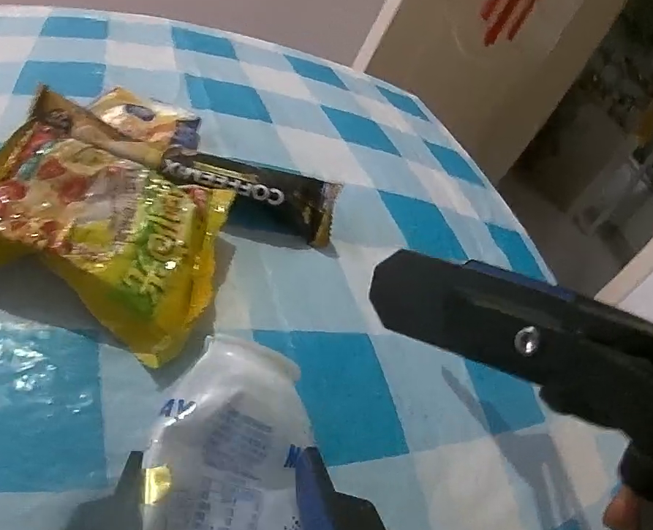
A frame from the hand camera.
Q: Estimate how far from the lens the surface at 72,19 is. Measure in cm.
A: Approx. 30.9 cm
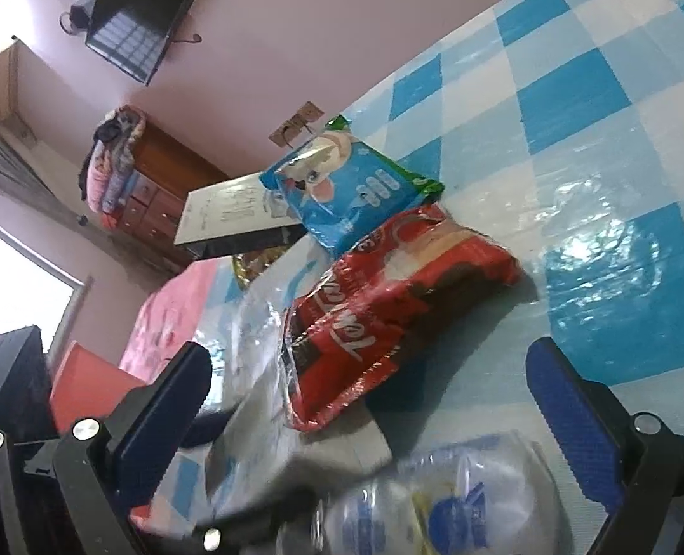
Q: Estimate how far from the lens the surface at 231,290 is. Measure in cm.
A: Approx. 40.4 cm
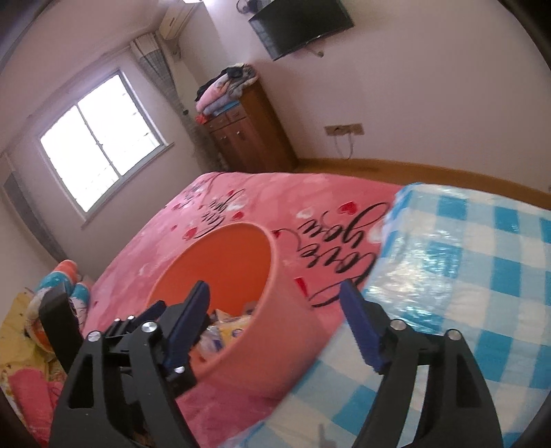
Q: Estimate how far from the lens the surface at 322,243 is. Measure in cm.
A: Approx. 50.9 cm
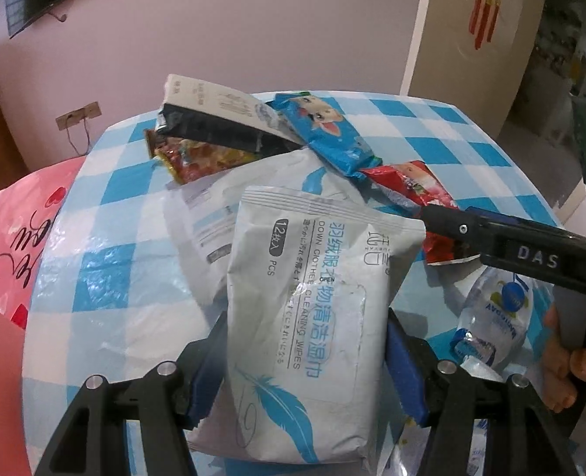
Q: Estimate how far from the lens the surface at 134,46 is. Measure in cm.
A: Approx. 86.1 cm
